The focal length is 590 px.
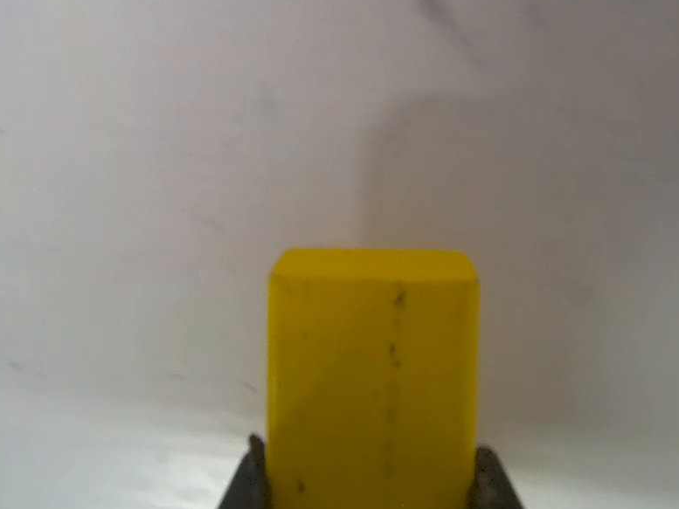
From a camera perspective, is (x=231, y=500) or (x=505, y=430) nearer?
(x=231, y=500)

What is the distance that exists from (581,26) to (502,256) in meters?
0.044

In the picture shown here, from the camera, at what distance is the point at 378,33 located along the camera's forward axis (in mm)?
107

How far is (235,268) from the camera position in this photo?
11.6 centimetres

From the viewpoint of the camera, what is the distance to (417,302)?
0.081 meters

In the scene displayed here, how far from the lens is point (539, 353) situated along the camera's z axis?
11.9 centimetres

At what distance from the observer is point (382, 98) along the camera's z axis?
110mm

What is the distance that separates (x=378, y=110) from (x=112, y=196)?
0.054 meters

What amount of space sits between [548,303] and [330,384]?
54mm

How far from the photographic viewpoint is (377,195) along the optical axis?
113 millimetres

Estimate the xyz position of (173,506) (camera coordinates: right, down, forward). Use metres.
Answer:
(-0.033, 0.045, 0.126)

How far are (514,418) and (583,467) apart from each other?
0.016m

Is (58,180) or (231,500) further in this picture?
(58,180)

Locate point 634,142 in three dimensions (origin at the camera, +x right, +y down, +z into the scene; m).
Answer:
(0.057, -0.020, 0.110)

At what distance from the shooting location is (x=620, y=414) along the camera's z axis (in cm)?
12.1

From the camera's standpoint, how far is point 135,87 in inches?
4.32

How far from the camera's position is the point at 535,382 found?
0.121 meters

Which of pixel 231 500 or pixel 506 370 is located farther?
pixel 506 370

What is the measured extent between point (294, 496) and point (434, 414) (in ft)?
0.073

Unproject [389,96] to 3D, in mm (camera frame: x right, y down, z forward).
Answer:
(10, -29, 110)
